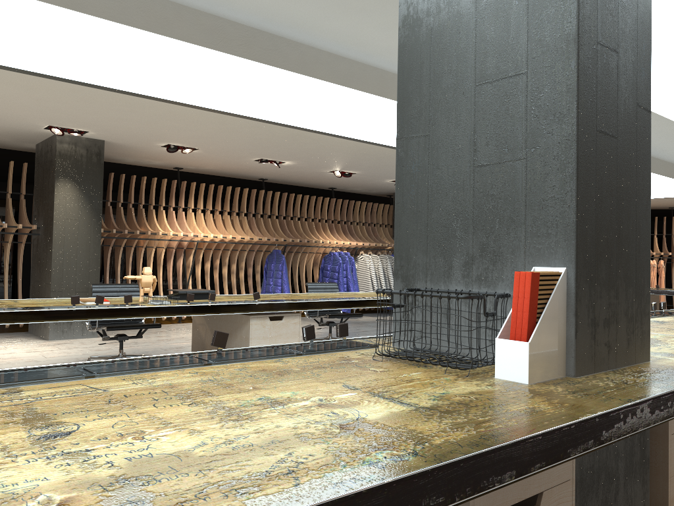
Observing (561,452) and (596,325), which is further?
(596,325)

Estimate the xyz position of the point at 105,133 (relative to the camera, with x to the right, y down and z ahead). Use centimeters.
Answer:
(-309, -146, 780)

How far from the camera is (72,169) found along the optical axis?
26.2ft

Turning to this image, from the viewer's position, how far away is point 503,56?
90.8 inches

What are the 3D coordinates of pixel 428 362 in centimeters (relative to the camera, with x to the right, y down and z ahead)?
(34, 44, 216)

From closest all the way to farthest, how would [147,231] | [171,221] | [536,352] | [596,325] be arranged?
[536,352] < [596,325] < [147,231] < [171,221]

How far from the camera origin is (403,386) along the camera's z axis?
6.00 ft

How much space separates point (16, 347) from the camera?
7.13m

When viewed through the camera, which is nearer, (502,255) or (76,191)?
(502,255)

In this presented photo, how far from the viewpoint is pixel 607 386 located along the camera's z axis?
190cm

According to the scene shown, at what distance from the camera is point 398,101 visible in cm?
274

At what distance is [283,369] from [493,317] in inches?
30.7

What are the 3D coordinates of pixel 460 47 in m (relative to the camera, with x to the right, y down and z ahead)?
(0.52, -0.83, 2.47)

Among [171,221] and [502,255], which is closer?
[502,255]

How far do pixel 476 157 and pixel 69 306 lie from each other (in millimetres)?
3345

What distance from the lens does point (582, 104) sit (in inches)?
82.2

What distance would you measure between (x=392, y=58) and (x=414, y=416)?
3.75m

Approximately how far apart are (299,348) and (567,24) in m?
1.64

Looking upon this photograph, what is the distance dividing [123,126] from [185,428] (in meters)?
6.73

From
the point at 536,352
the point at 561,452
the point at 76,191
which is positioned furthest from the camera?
the point at 76,191

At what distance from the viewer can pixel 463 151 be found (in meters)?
2.44

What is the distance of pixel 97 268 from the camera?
817cm

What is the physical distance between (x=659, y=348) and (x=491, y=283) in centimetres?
114
